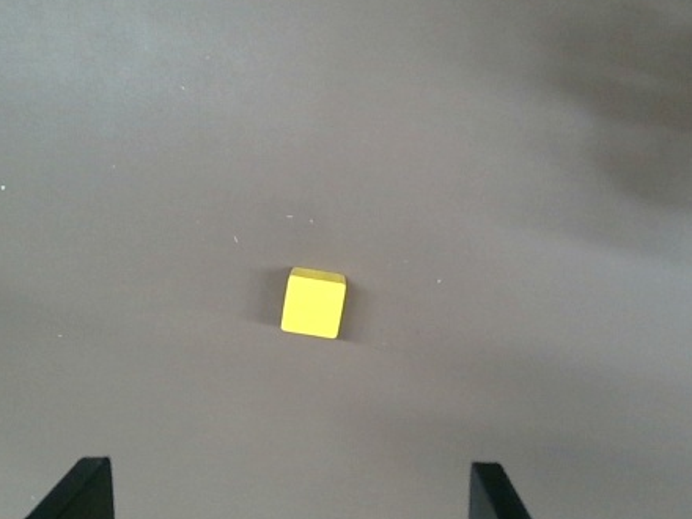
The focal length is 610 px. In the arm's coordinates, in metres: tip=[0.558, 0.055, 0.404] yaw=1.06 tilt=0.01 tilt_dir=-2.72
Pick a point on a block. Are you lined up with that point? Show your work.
Block: at (313, 304)
Going straight down, the gripper lands at: (325, 278)
Gap right in the picture ≈ -0.010 m
Gap up in the picture ≈ -0.021 m
Picture right, in the arm's axes = (cos(yaw), sin(yaw)) = (cos(1.06), sin(1.06)) = (0.489, 0.872)
Picture up, in the arm's axes = (-sin(yaw), cos(yaw)) = (-0.872, 0.489)
Move = gap right × picture right + gap up × picture up = -0.010 × (0.489, 0.872) + (-0.021) × (-0.872, 0.489) = (0.013, -0.019) m
New position = tip + move = (0.558, 0.055) + (0.013, -0.019) = (0.571, 0.036) m
Length of the move = √(0.013² + (-0.019)²) = 0.023 m
Lined up (within 0.02 m)? 0.023 ≥ 0.02, so no
